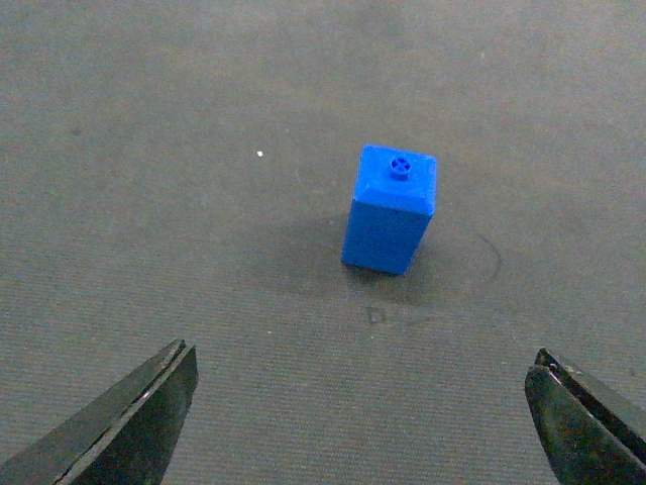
real distance the surface at 581,193 to the surface at 544,202: 39 mm
camera proximity the surface at 149,299 vs the surface at 544,202: the surface at 149,299
more distant: the surface at 432,72 or the surface at 581,193: the surface at 432,72
measured distance the surface at 267,176 to the surface at 492,188: 181 mm
proximity winner the surface at 267,176 vs the surface at 461,365: the surface at 461,365
the surface at 492,188 depth from viewpoint: 332 mm
